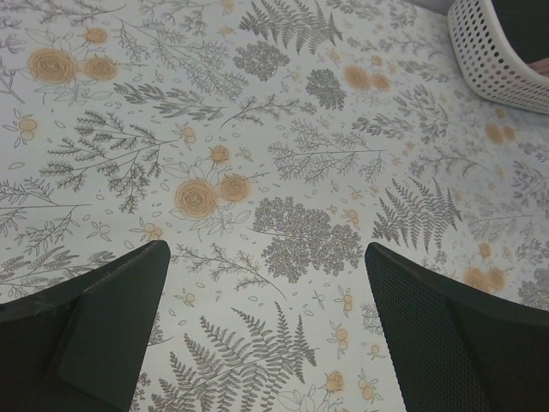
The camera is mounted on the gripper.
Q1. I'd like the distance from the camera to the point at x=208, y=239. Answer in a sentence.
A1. The picture puts the point at x=208, y=239 at a depth of 31.7 cm.

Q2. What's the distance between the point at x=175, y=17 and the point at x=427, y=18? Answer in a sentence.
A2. The real-world distance between the point at x=175, y=17 and the point at x=427, y=18 is approximately 43.6 cm.

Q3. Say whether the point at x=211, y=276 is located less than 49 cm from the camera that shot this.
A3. yes

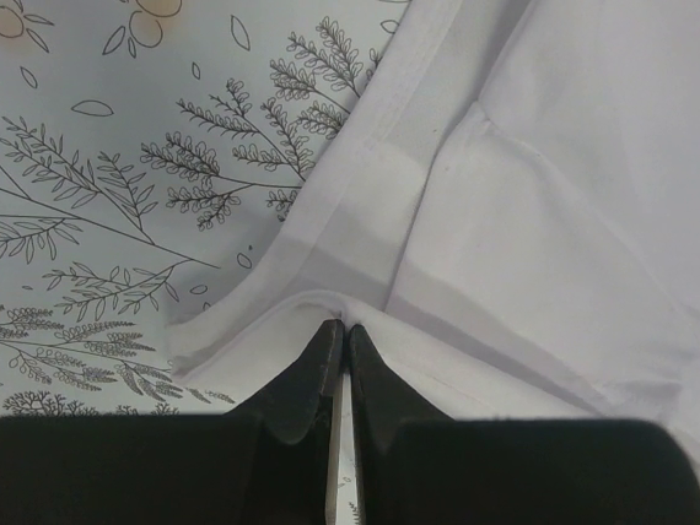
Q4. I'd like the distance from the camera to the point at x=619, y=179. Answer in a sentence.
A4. The picture puts the point at x=619, y=179 at a depth of 19.0 cm.

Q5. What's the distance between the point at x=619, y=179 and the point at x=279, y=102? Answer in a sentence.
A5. The real-world distance between the point at x=619, y=179 and the point at x=279, y=102 is approximately 13.5 cm.

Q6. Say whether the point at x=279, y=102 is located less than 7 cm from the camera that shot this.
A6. no

